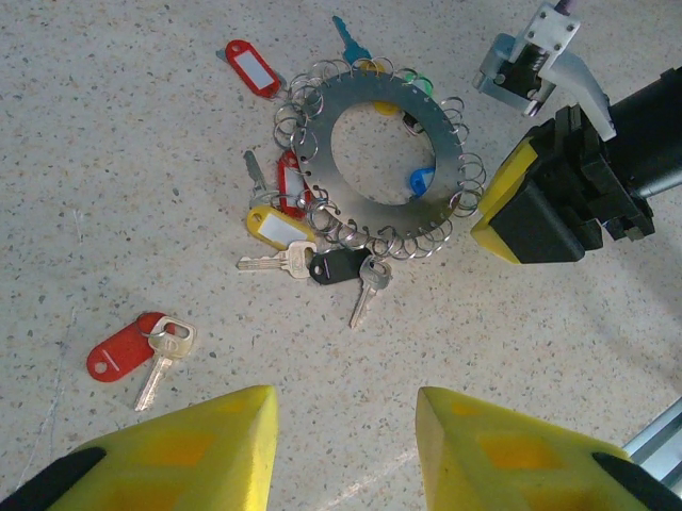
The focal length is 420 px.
Relative to the yellow-tagged key at pixel (269, 224), does the gripper go toward or away from it when sliding slightly left in the camera's view?
Options: toward | away from
toward
Which side of the yellow-tagged key at pixel (269, 224) would I tap, right or left as seen in the image, to move it closer to the red tag at pixel (126, 350)?
Options: right | left
right
Poking the red tag at pixel (126, 350) so it moves toward the image's vertical centre line: right or left side?
Options: left | right
left
Suppose the picture is drawn on a screen starting at its top row. Which shows up first, the red tag at pixel (126, 350) or the black-tagged key at pixel (335, 266)?
Options: the black-tagged key | the red tag
the black-tagged key
Which of the gripper's sides, left or right, faces away from the red-tagged key at pixel (263, 82) from the wrist camera's view?
Options: right | left
right
